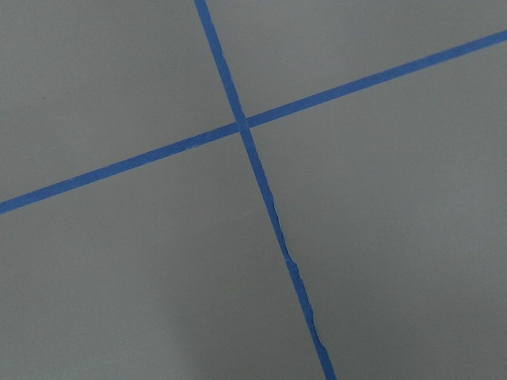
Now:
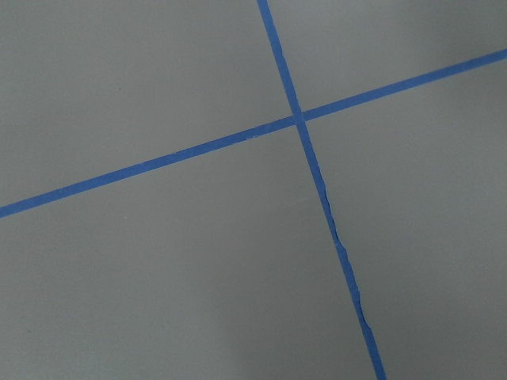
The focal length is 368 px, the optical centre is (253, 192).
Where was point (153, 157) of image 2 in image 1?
[84, 172]
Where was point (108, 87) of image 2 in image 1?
[32, 97]
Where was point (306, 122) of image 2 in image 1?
[251, 129]
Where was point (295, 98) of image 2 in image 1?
[238, 103]
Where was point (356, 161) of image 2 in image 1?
[306, 169]
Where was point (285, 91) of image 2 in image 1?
[227, 96]
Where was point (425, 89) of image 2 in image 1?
[381, 90]
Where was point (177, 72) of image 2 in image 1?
[107, 78]
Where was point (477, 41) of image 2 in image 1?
[437, 35]
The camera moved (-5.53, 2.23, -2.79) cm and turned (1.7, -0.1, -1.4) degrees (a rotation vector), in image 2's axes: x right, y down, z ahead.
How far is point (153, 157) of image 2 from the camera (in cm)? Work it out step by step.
Same point in image 1: (84, 172)
Lens distortion: small
Without the rotation = (84, 172) rotated by (-1.7, 0.1, 1.4) degrees = (85, 179)
Parallax in x = 85 - 153 = -68 px
Pixels from centre = 85 - 253 = -168 px
Depth = (focal length · move right - pixels from centre · move ahead) / parallax = (368 · (-5.53) - (-168) · (-2.79)) / (-68) = (-2035.04 - 468.72) / (-68) = -2503.76 / (-68) = 36.8 cm
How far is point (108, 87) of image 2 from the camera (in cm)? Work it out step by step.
Same point in image 1: (32, 97)
Lens distortion: small
Without the rotation = (32, 97) rotated by (-1.7, 0.1, 1.4) degrees = (37, 103)
Parallax in x = 37 - 108 = -71 px
Pixels from centre = 37 - 253 = -216 px
Depth = (focal length · move right - pixels from centre · move ahead) / parallax = (368 · (-5.53) - (-216) · (-2.79)) / (-71) = (-2035.04 - 602.64) / (-71) = -2637.68 / (-71) = 37.2 cm
